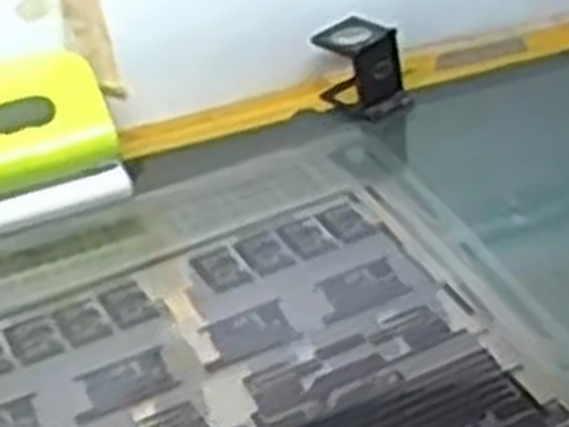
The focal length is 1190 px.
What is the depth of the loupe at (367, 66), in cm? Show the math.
Endpoints: (358, 16), (358, 119)
Physical size: about 6.8 cm
Apparent size = 119 - 16 = 103 px
Depth = focal length * physical size / apparent size = 1190 * 6.8 / 103 = 78.6 cm
